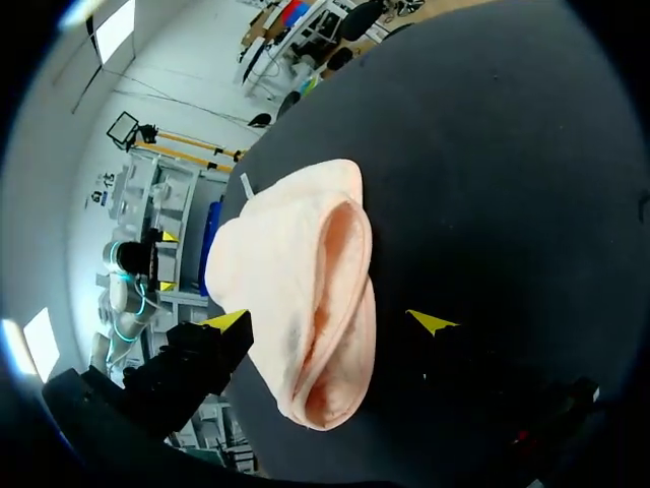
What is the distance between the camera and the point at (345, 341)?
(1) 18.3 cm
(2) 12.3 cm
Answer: 2
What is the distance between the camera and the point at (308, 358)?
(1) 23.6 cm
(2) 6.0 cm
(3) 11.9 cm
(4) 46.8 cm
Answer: 3
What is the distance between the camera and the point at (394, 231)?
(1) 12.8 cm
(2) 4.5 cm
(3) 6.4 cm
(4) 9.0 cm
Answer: 1
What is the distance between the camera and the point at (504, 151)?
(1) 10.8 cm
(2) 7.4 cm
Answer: 2
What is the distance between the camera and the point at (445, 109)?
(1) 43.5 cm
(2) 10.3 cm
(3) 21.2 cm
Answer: 2
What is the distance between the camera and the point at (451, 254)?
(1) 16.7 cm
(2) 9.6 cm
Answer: 2
